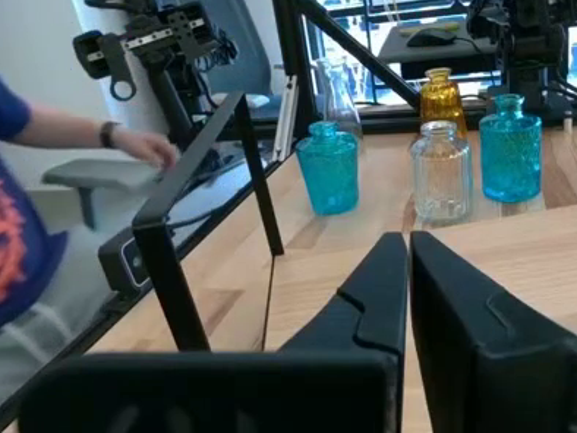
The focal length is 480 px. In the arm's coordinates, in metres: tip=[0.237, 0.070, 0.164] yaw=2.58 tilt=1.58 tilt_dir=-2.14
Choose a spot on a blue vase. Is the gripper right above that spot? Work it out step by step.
Blue vase: pixel (508, 127)
Spot straight below the gripper: below the picture
Offset right in the picture ≈ 0.132 m
Offset up in the picture ≈ 0.377 m
Picture right, in the arm's axes = (cos(yaw), sin(yaw)) = (cos(2.58), sin(2.58)) = (-0.846, 0.533)
Picture up, in the arm's axes = (-sin(yaw), cos(yaw)) = (-0.533, -0.846)
Move = offset right × picture right + offset up × picture up = 0.132 × (-0.846, 0.533) + 0.377 × (-0.533, -0.846) = (-0.313, -0.249) m
Goal = tip + move = (0.237, 0.070) + (-0.313, -0.249) = (-0.076, -0.179) m
Distance to move = √((-0.313)² + (-0.249)²) = 0.400 m
Lined up (within 0.02 m)? 0.400 ≥ 0.02, so no
